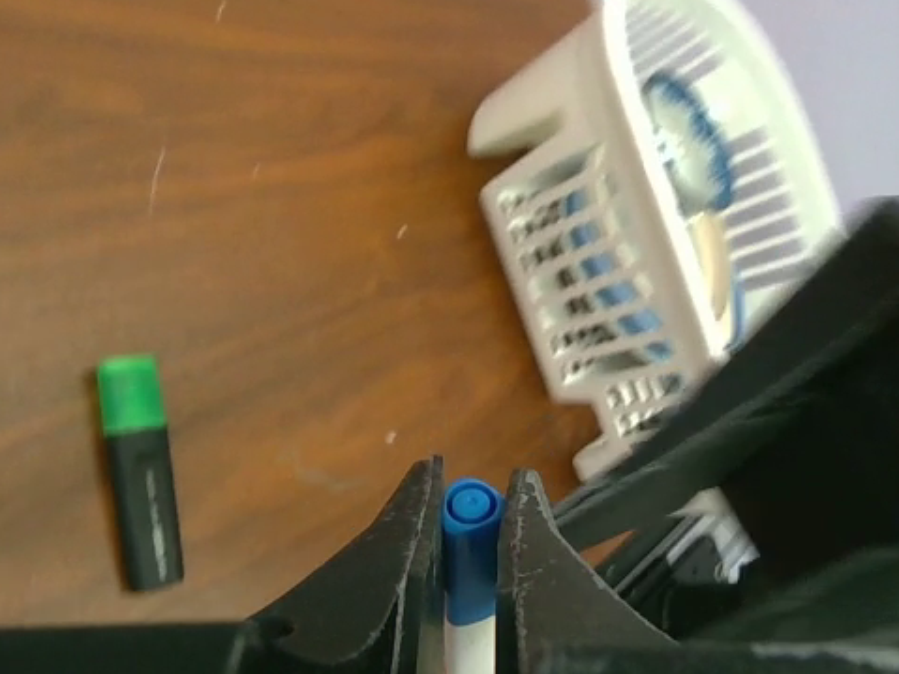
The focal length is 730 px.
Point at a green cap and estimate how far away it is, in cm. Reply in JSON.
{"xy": [128, 393], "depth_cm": 32.8}
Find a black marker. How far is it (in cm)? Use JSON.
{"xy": [145, 511], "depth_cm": 32.5}
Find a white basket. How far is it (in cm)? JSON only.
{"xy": [657, 14], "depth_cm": 55.6}
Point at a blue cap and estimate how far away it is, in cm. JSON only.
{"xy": [470, 528], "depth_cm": 12.5}
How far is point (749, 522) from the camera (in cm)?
19.1
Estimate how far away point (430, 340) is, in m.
0.492
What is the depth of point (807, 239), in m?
0.690
